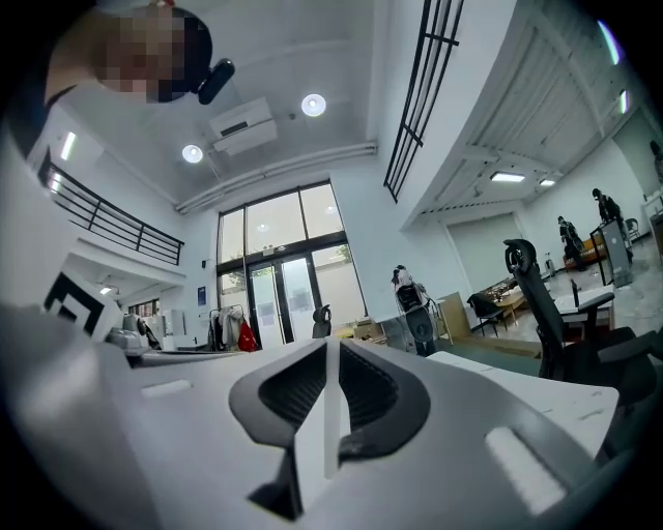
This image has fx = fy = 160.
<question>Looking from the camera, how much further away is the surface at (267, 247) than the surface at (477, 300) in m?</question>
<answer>About 1.33 meters</answer>
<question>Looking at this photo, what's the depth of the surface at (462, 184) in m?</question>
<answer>About 2.25 meters</answer>
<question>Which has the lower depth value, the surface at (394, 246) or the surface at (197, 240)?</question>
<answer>The surface at (394, 246)</answer>
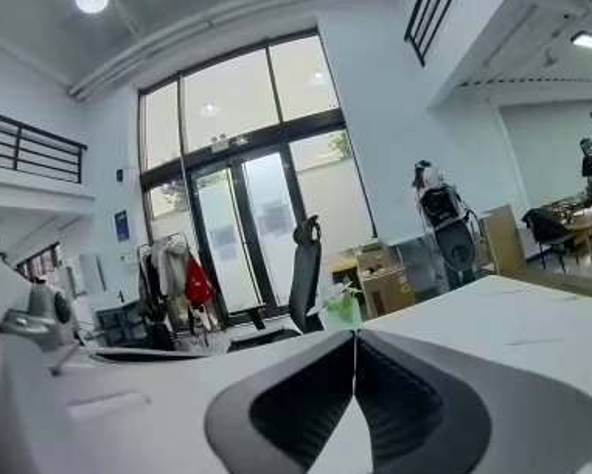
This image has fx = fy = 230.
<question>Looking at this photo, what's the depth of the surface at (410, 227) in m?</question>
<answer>About 2.74 meters</answer>
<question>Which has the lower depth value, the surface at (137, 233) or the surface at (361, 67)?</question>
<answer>The surface at (361, 67)</answer>
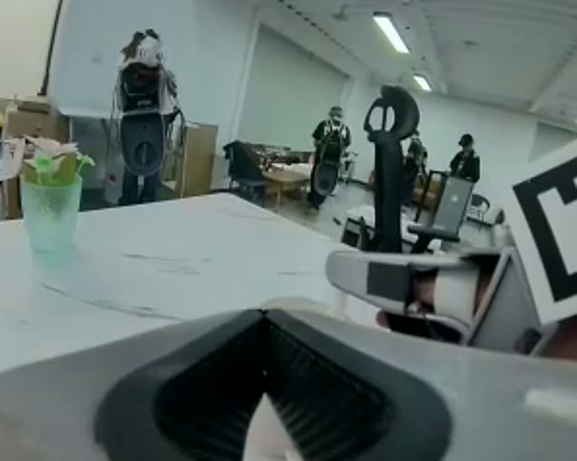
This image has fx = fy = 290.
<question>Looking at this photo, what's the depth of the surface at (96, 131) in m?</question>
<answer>About 1.99 meters</answer>
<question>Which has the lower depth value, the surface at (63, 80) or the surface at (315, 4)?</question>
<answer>The surface at (63, 80)</answer>
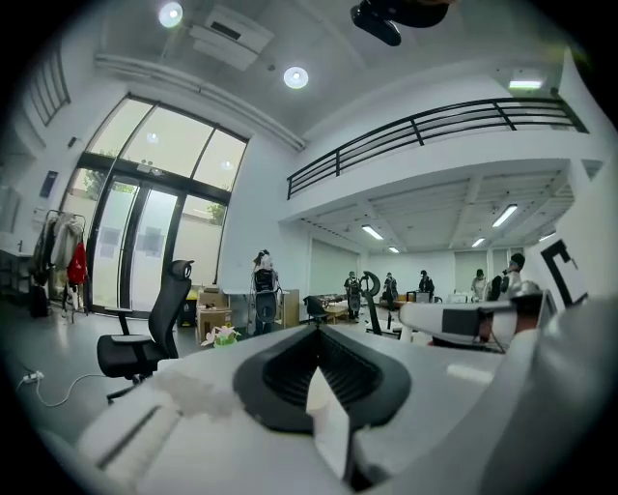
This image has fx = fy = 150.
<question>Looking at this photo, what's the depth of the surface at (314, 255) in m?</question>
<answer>About 4.22 meters</answer>
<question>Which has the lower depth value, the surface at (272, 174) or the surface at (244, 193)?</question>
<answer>The surface at (244, 193)</answer>
